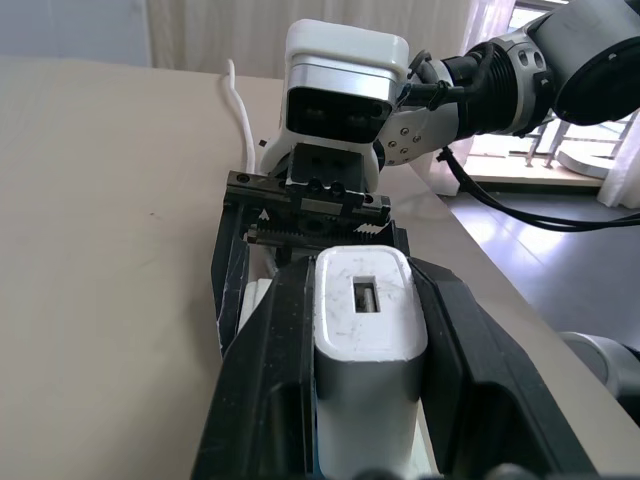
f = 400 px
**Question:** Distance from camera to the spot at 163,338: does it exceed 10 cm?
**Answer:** Yes.

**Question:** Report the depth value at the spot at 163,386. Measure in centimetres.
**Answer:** 16.0 cm, roughly.

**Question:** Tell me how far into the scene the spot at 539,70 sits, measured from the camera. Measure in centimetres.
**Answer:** Roughly 24.9 cm.

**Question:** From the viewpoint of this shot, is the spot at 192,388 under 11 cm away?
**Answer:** No.

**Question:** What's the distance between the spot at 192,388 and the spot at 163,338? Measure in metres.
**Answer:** Approximately 0.030 m.

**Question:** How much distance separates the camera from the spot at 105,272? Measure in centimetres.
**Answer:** Somewhere near 20.8 cm.

